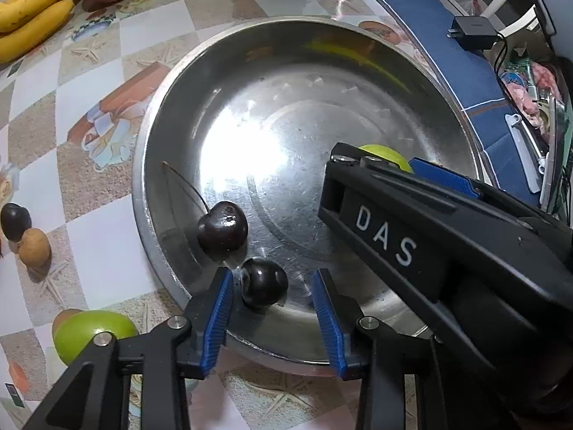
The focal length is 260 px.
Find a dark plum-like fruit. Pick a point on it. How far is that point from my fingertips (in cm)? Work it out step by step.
Where the fingertips would meet: at (269, 273), depth: about 13.1 cm
Dark plum-like fruit: at (264, 282), depth: about 12.3 cm
Ahead = object depth - fingertip depth = 12.3 - 13.1 = -0.8 cm
Right of the fingertips: about -0.2 cm
Down from the fingertips: about 0.3 cm
Straight-line distance = sqrt(ahead^2 + right^2 + down^2) = sqrt((-0.8)^2 + (-0.2)^2 + 0.3^2) = 0.9 cm
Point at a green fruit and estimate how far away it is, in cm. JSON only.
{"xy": [79, 328], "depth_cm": 9.5}
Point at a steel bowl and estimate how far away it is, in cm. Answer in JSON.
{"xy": [250, 116], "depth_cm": 16.2}
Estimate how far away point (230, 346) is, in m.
0.10
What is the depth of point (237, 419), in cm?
12.2
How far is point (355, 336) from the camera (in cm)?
6.9
